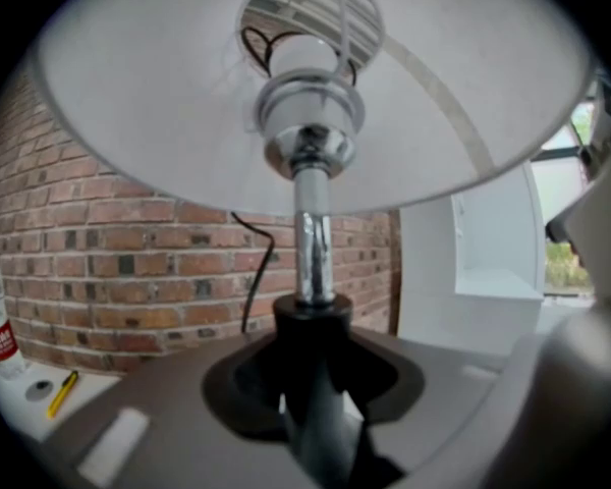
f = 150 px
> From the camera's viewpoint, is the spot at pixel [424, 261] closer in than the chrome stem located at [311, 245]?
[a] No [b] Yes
a
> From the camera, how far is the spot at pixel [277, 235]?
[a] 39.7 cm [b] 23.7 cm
a
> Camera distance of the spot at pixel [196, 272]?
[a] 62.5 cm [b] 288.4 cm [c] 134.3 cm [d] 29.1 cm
d
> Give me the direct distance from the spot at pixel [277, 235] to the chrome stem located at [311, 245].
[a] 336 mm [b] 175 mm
a
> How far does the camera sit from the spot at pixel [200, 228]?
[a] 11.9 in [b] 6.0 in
a
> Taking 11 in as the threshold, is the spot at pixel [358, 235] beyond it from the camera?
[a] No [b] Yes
b
